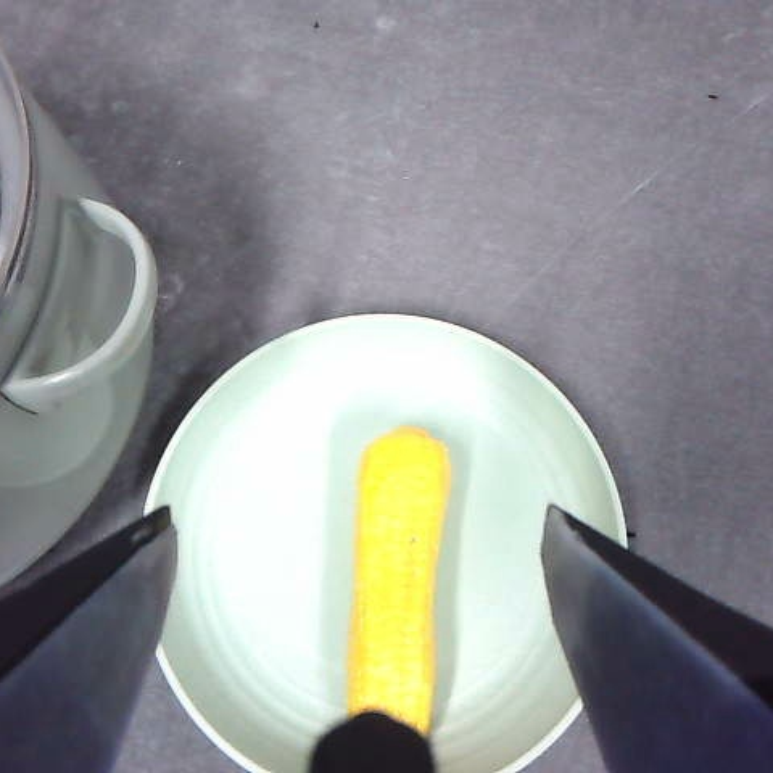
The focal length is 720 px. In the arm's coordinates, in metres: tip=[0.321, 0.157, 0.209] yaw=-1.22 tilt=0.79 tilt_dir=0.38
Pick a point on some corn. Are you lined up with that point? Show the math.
Corn: at (396, 564)
Spot straight below the gripper: (368, 620)
Offset right in the picture ≈ 0.012 m
Offset up in the picture ≈ 0.020 m
Picture right, in the arm's axes = (cos(yaw), sin(yaw)) = (cos(-1.22), sin(-1.22)) = (0.344, -0.939)
Picture up, in the arm's axes = (-sin(yaw), cos(yaw)) = (0.939, 0.344)
Move = offset right × picture right + offset up × picture up = 0.012 × (0.344, -0.939) + 0.020 × (0.939, 0.344) = (0.023, -0.004) m
Target = tip + move = (0.321, 0.157) + (0.023, -0.004) = (0.344, 0.153) m
Length of the move = √(0.023² + (-0.004)²) = 0.023 m
Lined up (within 0.02 m)? 0.023 ≥ 0.02, so no
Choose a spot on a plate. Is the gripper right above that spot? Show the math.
Plate: at (253, 517)
Spot straight below the gripper: (368, 620)
Offset right in the picture ≈ -0.052 m
Offset up in the picture ≈ 0.047 m
Picture right, in the arm's axes = (cos(yaw), sin(yaw)) = (cos(-1.22), sin(-1.22)) = (0.344, -0.939)
Picture up, in the arm's axes = (-sin(yaw), cos(yaw)) = (0.939, 0.344)
Move = offset right × picture right + offset up × picture up = -0.052 × (0.344, -0.939) + 0.047 × (0.939, 0.344) = (0.026, 0.065) m
Target = tip + move = (0.321, 0.157) + (0.026, 0.065) = (0.347, 0.222) m
Length of the move = √(0.026² + 0.065²) = 0.070 m
Lined up (within 0.02 m)? 0.070 ≥ 0.02, so no
